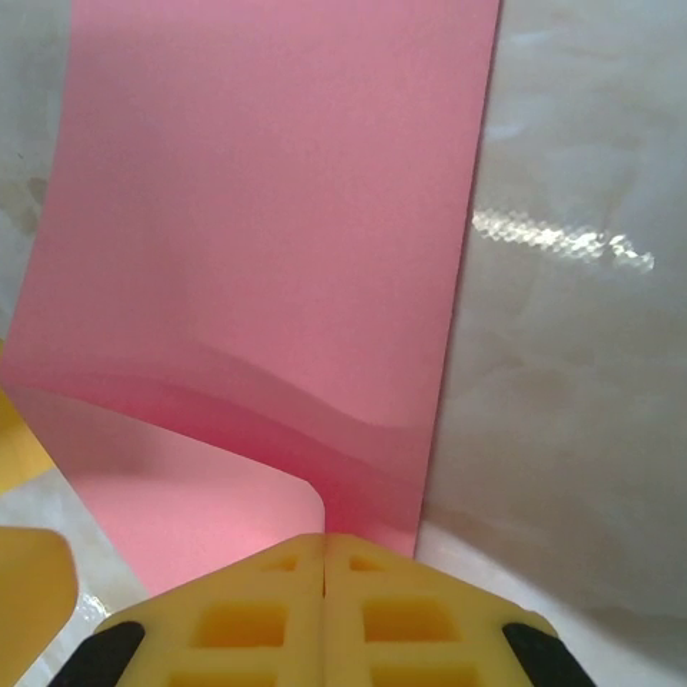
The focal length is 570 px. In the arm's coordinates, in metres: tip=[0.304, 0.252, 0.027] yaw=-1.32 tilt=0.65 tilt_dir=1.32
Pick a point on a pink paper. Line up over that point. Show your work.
Pink paper: pixel (242, 278)
Spot straight below the gripper: (373, 525)
Offset right in the picture ≈ -0.028 m
Offset up in the picture ≈ 0.046 m
Picture right, in the arm's axes = (cos(yaw), sin(yaw)) = (cos(-1.32), sin(-1.32)) = (0.248, -0.969)
Picture up, in the arm's axes = (-sin(yaw), cos(yaw)) = (0.969, 0.248)
Move = offset right · picture right + offset up · picture up = -0.028 · (0.248, -0.969) + 0.046 · (0.969, 0.248) = (0.038, 0.039) m
New position = tip + move = (0.304, 0.252) + (0.038, 0.039) = (0.342, 0.291) m
Distance to move = √(0.038² + 0.039²) = 0.054 m
Already lined up (within 0.02 m)? 0.054 ≥ 0.02, so no
